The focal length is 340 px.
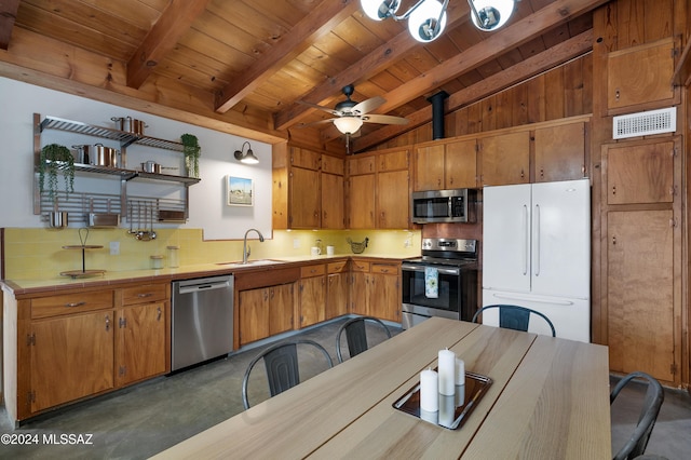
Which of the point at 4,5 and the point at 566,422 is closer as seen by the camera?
the point at 566,422

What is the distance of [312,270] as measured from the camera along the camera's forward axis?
4.32m

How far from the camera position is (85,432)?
2.21m

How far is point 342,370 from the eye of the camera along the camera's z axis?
4.82ft

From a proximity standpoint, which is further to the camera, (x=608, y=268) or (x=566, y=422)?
(x=608, y=268)

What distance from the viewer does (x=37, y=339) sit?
7.45ft

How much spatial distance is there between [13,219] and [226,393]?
2.12 meters

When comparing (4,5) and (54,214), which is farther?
(54,214)

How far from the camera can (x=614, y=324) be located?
9.89ft

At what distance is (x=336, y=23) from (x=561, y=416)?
2773 millimetres

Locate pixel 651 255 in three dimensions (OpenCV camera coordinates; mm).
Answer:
(2578, 214, 2885)

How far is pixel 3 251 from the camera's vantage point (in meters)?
2.58

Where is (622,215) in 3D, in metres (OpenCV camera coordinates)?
(2.43, -0.13, 3.00)

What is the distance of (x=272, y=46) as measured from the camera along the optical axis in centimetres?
303

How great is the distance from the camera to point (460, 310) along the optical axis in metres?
3.78

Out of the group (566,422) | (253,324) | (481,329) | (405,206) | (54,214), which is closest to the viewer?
(566,422)

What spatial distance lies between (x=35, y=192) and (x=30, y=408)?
1.59 meters

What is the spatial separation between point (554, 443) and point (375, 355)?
808mm

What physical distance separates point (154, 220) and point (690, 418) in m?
4.62

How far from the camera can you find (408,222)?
4.65 m

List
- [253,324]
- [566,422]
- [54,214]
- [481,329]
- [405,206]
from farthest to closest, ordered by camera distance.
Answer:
[405,206] > [253,324] > [54,214] > [481,329] > [566,422]

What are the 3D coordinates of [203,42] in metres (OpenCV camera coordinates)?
(-1.20, -1.59, 2.91)

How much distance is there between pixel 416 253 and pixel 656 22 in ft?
10.9
